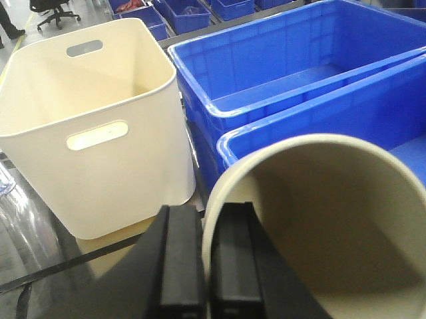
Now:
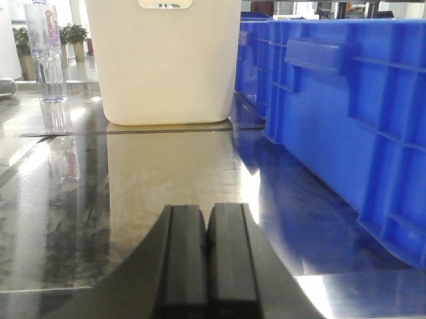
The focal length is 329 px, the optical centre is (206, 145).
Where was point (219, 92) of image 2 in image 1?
[180, 182]
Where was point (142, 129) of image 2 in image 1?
[114, 239]
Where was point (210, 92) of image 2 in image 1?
[172, 186]
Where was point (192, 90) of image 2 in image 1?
[153, 191]
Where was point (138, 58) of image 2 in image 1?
[88, 188]
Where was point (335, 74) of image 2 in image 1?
hidden
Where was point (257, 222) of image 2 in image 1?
out of view
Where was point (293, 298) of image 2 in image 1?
on the gripper
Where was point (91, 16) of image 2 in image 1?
[20, 172]
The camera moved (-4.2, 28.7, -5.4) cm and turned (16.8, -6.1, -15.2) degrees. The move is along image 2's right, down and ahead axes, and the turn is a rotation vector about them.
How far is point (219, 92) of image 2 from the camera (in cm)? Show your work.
Match in image 1: (180, 182)
Lens distortion: small
Without the rotation = (180, 182) rotated by (-16.8, 6.1, 15.2) degrees = (191, 280)
Shift in y = 280 − 92 = 188 px
Pixels from centre = 280 − 145 = 135 px
Depth = (focal length × move down − pixels from centre × move ahead) / shift = (329 × 28.7 − 135 × (-5.4)) / 188 = (9442.3 − (-729)) / 188 = 10171.3 / 188 = 54.1 cm
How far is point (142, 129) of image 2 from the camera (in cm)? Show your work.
Match in image 1: (114, 239)
Lens distortion: small
Without the rotation = (114, 239) rotated by (-16.8, 6.1, 15.2) degrees = (105, 323)
Shift in y = 323 − 129 = 194 px
Pixels from centre = 323 − 145 = 178 px
Depth = (focal length × move down − pixels from centre × move ahead) / shift = (329 × 28.7 − 178 × (-5.4)) / 194 = (9442.3 − (-961.2)) / 194 = 10403.5 / 194 = 53.6 cm
